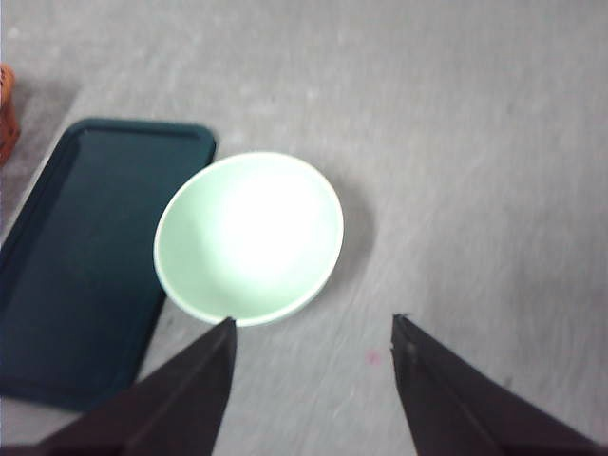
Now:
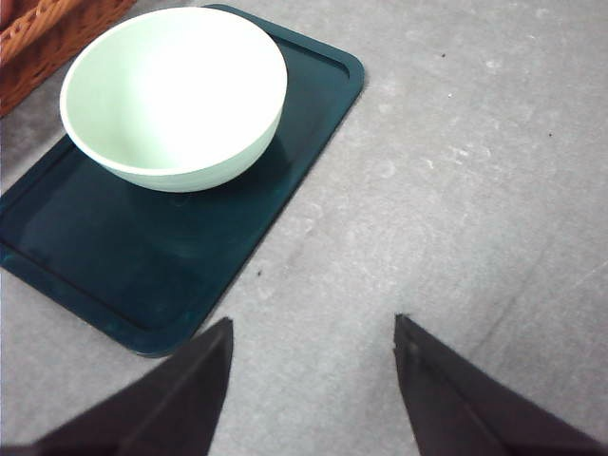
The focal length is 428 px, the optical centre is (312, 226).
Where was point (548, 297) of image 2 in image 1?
[389, 260]
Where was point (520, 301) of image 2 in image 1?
[369, 270]
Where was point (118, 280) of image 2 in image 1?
[61, 368]
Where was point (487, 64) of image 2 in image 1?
[308, 93]
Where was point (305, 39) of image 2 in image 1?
[160, 124]
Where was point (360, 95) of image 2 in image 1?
[215, 153]
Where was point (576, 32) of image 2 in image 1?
[371, 42]
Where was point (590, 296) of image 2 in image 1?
[420, 248]
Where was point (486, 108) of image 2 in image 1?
[314, 130]
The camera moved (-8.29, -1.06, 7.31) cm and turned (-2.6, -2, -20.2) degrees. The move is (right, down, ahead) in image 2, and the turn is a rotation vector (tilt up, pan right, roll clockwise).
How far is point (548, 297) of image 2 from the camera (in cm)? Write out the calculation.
In image 1: (389, 260)
Lens distortion: small
Corrected for the turn = (389, 260) rotated by (2.6, 2, 20.2) degrees = (391, 268)
Disparity in x = 391 - 548 = -157 px
Pixels from centre = 391 - 312 = 79 px
Depth = (focal length · move right - pixels from centre · move ahead) / disparity = (428 · (-8.29) - 79 · 7.31) / (-157) = (-3548.12 - 577.49) / (-157) = -4125.61 / (-157) = 26.3 cm
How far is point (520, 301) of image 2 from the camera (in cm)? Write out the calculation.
In image 1: (369, 270)
Lens distortion: small
Corrected for the turn = (369, 270) rotated by (2.6, 2, 20.2) degrees = (368, 271)
Disparity in x = 368 - 520 = -152 px
Pixels from centre = 368 - 312 = 56 px
Depth = (focal length · move right - pixels from centre · move ahead) / disparity = (428 · (-8.29) - 56 · 7.31) / (-152) = (-3548.12 - 409.36) / (-152) = -3957.48 / (-152) = 26.0 cm
